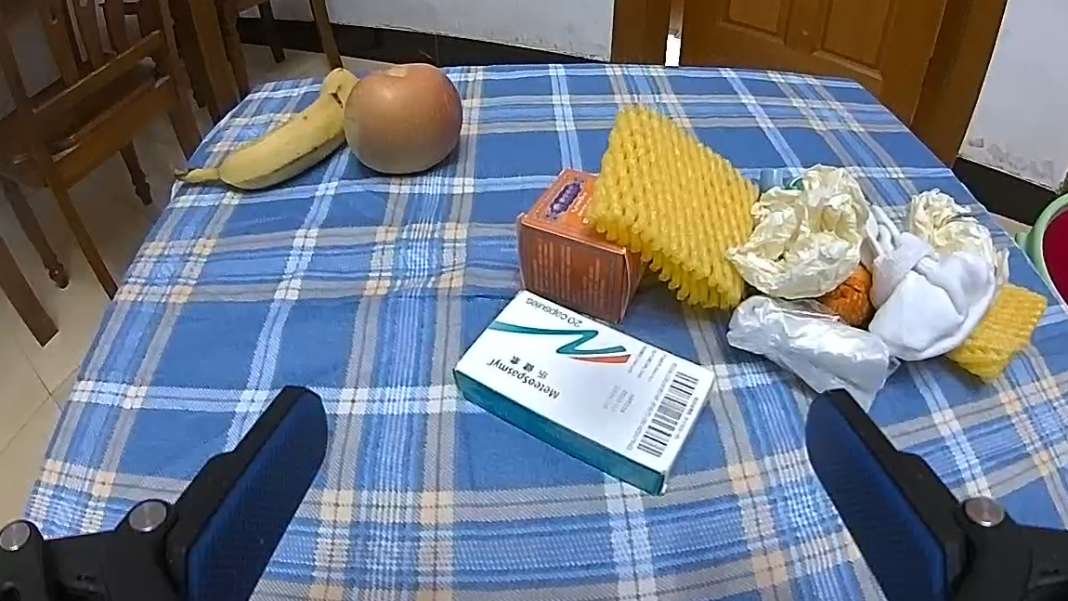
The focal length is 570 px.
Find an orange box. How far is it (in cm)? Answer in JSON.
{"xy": [569, 264], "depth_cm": 24.5}
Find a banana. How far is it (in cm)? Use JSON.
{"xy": [311, 134], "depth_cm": 33.3}
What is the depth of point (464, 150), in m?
0.367
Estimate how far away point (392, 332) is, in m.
0.246
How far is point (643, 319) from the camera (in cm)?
25.7
